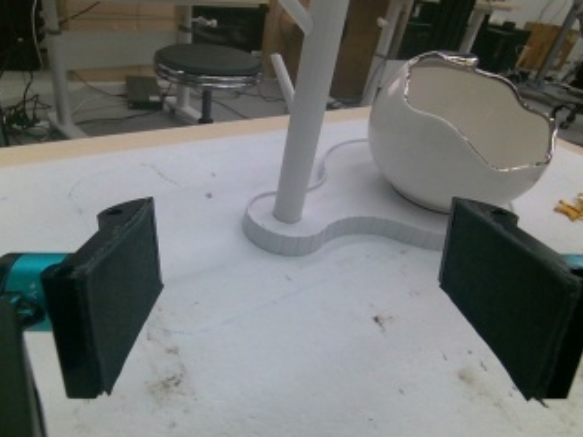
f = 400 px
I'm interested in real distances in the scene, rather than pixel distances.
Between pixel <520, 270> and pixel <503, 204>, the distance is 246 millimeters.
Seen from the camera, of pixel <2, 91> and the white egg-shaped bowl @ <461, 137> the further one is pixel <2, 91>.
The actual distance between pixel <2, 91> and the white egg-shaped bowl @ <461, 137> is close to 2118 millimeters.
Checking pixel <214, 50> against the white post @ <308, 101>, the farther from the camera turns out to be pixel <214, 50>.
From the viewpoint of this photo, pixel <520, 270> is 80 millimeters away.
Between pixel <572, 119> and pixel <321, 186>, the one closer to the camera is pixel <321, 186>.
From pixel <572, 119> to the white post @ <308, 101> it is 3692 millimeters.
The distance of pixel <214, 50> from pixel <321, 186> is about 1066 millimeters.
